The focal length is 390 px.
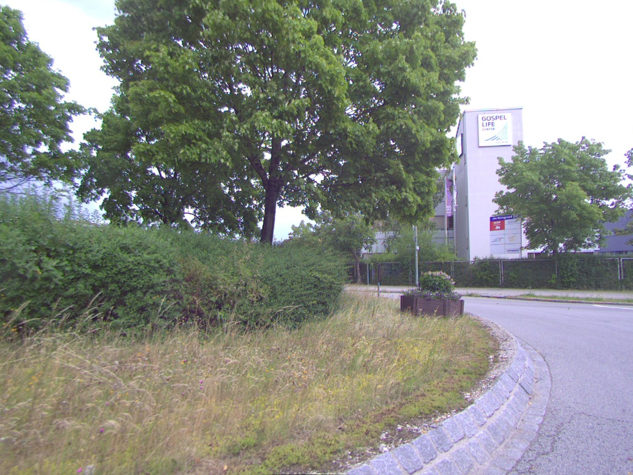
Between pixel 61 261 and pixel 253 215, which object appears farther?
pixel 253 215

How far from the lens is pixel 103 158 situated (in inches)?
488

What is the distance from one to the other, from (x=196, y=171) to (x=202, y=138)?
551cm

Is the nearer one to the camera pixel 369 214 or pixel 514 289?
pixel 369 214

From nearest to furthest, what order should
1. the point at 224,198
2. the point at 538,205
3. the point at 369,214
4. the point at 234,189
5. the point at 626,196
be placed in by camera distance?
the point at 369,214 → the point at 224,198 → the point at 234,189 → the point at 538,205 → the point at 626,196

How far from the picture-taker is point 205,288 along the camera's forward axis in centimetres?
576

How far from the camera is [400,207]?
8440 millimetres

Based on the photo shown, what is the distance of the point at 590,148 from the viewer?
74.7ft

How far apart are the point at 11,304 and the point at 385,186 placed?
6.26 metres

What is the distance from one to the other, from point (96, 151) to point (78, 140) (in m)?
1.10

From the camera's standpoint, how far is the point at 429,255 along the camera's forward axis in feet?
89.6

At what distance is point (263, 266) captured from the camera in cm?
652

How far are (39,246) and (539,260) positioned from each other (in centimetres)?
2524

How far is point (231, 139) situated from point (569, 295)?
1689 cm

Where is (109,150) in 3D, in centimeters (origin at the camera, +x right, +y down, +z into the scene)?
(-679, -276, 1268)

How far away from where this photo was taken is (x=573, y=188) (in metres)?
20.6

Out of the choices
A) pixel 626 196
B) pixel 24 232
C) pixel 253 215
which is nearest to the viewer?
pixel 24 232

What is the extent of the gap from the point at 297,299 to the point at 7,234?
13.5 feet

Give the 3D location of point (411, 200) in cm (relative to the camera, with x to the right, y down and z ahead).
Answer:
(189, -70, 782)

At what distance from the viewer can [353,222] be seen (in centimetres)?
2844

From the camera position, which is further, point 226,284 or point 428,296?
point 428,296

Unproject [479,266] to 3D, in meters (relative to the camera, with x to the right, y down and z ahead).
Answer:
(10.49, 1.83, 25.33)

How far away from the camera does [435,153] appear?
872 cm
